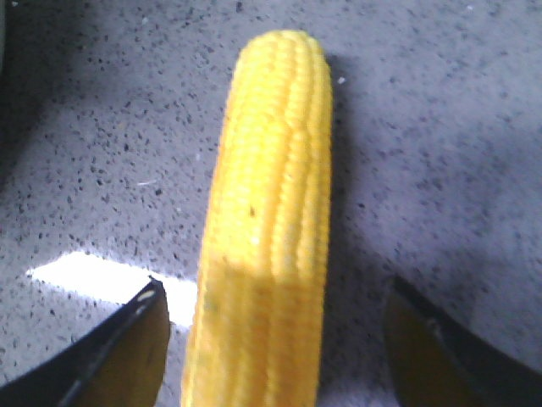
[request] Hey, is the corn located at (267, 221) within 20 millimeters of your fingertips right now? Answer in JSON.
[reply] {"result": false}
